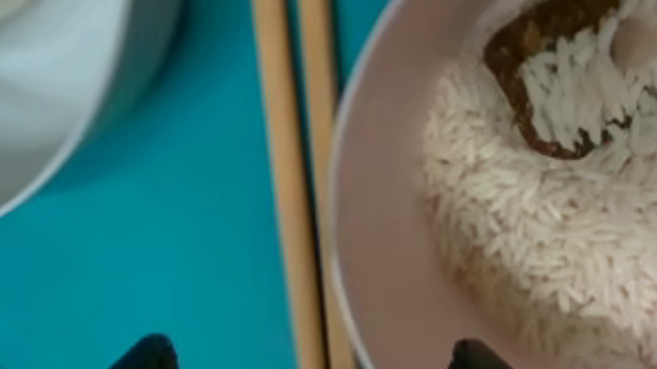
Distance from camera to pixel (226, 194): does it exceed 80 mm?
Yep

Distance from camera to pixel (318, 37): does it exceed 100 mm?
Yep

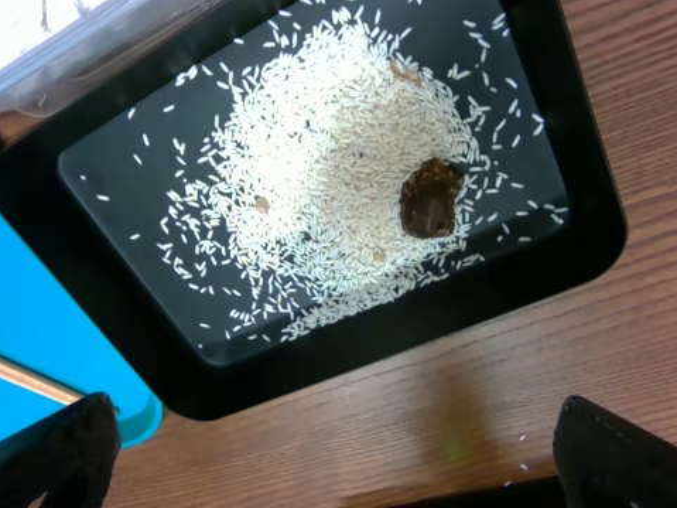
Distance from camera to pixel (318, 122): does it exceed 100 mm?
Yep

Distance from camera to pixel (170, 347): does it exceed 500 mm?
Nope

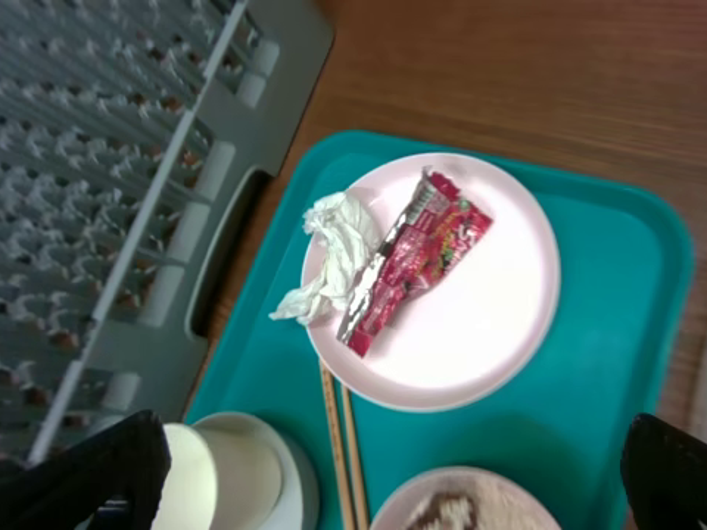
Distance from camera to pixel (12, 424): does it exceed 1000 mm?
Nope

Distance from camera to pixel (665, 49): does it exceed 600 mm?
Nope

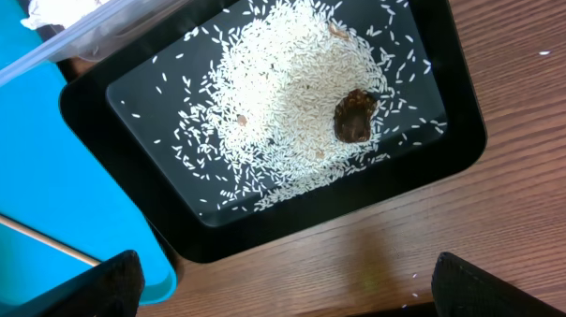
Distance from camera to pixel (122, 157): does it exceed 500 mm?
Nope

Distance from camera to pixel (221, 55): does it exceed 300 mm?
Nope

